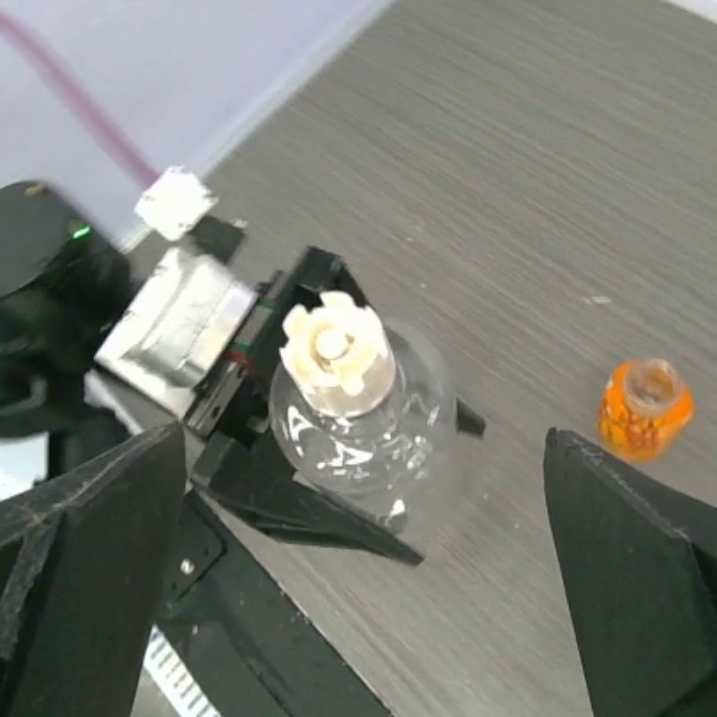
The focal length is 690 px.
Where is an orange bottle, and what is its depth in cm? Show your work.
Position in the image: (649, 403)
Edges: (608, 382), (675, 436)
Size in pixels = √((675 − 608)² + (436 − 382)²) = 86 px
Actual size ≈ 6.4 cm
Distance = focal length × actual size / size in pixels = 690 × 6.4 / 86 = 51.3 cm
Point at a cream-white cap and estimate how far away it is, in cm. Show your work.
Position in the image: (339, 362)
Edges: (315, 308), (367, 412)
Size in pixels = √((367 − 315)² + (412 − 308)²) = 116 px
Actual size ≈ 3.5 cm
Distance = focal length × actual size / size in pixels = 690 × 3.5 / 116 = 20.8 cm
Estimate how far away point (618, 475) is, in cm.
11.0
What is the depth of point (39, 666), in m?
0.087
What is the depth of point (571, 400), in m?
0.593
